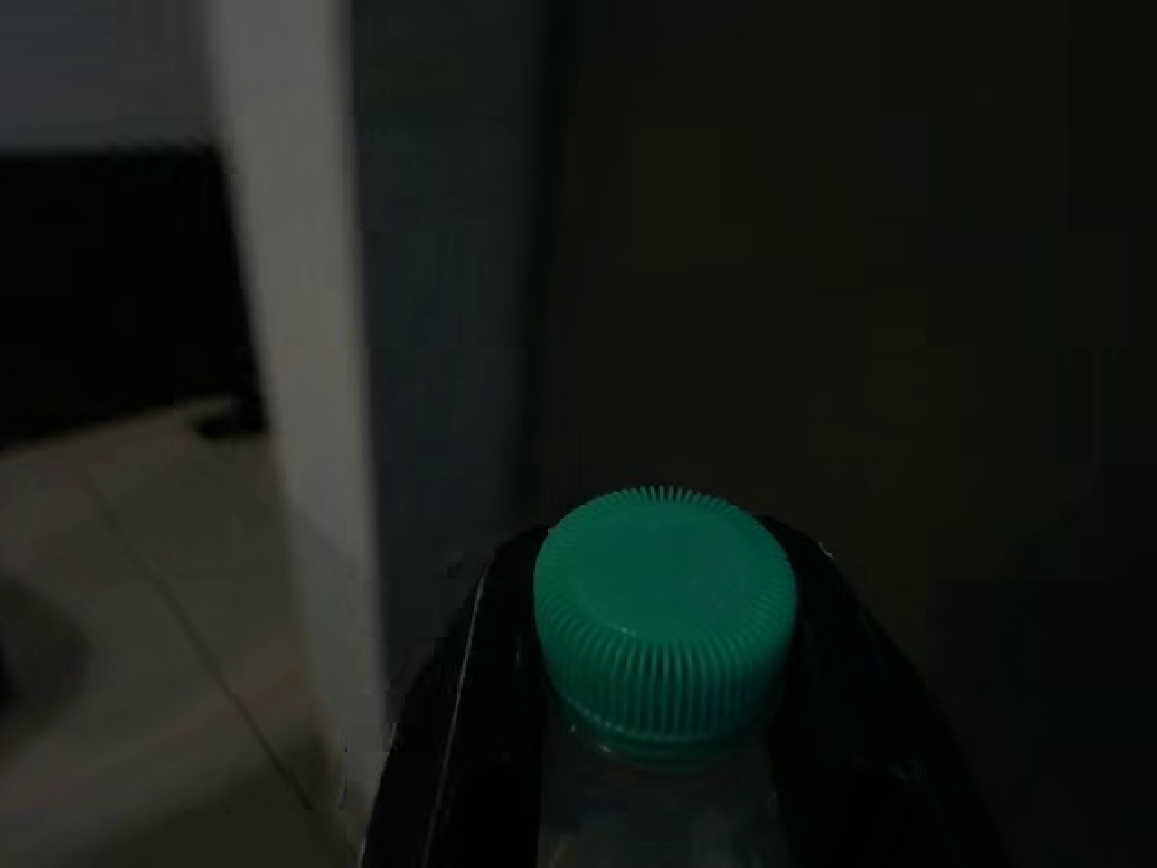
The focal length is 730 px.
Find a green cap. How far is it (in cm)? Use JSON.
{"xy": [664, 592], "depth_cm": 7.3}
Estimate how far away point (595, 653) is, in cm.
6.9
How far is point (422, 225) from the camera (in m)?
0.434
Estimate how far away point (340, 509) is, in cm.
55.3
